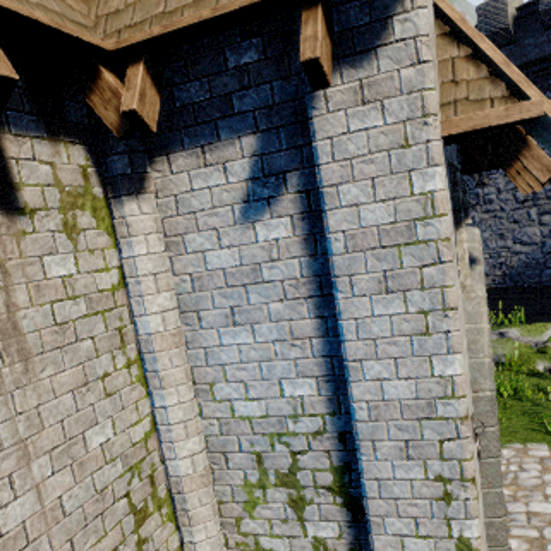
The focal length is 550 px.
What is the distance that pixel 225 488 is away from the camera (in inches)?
220

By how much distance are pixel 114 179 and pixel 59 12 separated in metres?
1.34

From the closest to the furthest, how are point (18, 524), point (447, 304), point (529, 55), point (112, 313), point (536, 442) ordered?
point (18, 524)
point (447, 304)
point (112, 313)
point (536, 442)
point (529, 55)

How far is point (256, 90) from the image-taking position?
498 centimetres

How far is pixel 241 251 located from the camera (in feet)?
17.1

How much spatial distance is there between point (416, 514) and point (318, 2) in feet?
13.8

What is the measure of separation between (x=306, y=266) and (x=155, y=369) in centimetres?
181

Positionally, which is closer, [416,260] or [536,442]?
[416,260]

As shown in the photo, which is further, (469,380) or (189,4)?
(469,380)

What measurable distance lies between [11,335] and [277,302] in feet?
7.41

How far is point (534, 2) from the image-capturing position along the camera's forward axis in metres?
22.7

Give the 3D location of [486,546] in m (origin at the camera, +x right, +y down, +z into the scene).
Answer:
(2.20, 2.83, 5.39)

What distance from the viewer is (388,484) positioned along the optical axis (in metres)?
4.74

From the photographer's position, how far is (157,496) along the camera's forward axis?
5.33 m

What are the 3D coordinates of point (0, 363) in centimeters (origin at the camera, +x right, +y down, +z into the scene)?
(-197, 65, 391)

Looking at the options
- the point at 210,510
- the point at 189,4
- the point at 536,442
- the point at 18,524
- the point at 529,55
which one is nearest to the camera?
the point at 18,524

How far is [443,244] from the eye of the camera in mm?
4378

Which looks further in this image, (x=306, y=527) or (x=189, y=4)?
(x=306, y=527)

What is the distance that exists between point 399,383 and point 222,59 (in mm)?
3202

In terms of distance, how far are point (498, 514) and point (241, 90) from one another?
16.8ft

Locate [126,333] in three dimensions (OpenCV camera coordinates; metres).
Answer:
(-1.45, 0.59, 5.30)

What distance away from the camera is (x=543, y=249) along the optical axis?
24.0m

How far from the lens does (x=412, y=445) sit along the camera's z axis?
15.2 feet
